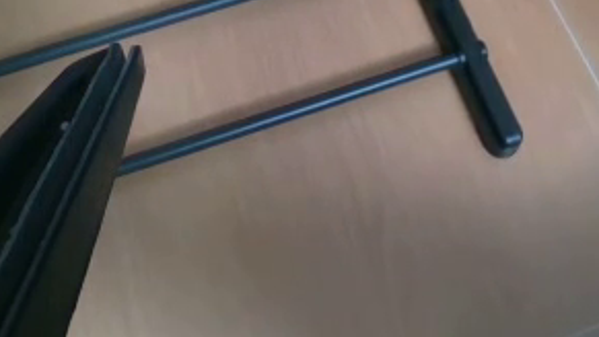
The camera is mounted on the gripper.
range to the spot at pixel [237, 15]	0.81 metres
est. distance the spot at pixel [453, 93] to the spot at pixel [573, 140]	0.14 metres
range to the spot at pixel [355, 155]	0.76 metres
3D dist the spot at pixel [355, 155] to the spot at pixel [200, 329]	0.25 metres
the spot at pixel [229, 169] depth	0.76 metres
range to the spot at pixel [573, 140]	0.75 metres
